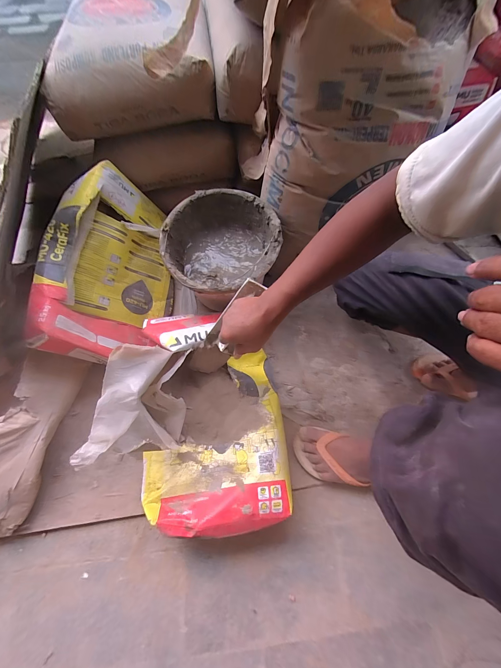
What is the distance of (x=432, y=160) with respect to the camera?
9.66 inches

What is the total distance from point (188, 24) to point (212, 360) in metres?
0.567

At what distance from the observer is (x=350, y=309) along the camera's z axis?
565 millimetres

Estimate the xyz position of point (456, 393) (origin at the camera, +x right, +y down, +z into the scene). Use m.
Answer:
(0.470, 0.136, 0.596)

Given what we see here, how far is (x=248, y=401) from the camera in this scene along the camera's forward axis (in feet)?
1.869

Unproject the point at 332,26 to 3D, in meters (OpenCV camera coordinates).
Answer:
(0.115, -0.432, 0.368)

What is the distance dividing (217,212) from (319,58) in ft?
1.153

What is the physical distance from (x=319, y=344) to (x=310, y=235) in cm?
27.4

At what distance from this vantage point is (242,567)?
0.501 metres

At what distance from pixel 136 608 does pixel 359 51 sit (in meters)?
0.987

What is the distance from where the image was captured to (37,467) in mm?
512

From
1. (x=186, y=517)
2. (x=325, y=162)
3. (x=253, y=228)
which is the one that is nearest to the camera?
(x=186, y=517)

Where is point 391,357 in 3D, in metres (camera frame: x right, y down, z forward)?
(0.360, 0.060, 0.668)

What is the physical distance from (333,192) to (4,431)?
796 mm

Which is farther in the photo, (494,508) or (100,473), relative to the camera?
(100,473)

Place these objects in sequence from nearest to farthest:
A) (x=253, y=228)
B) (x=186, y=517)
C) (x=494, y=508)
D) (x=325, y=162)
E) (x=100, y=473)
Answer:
(x=494, y=508) < (x=186, y=517) < (x=325, y=162) < (x=100, y=473) < (x=253, y=228)

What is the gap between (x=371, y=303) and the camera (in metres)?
0.528

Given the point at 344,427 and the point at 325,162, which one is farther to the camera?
the point at 344,427

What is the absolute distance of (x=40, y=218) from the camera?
90.9 centimetres

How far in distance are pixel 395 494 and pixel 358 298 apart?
415 mm

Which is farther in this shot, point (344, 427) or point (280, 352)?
point (280, 352)

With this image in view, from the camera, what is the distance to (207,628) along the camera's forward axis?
1.519 ft

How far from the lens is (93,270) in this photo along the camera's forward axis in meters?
0.601
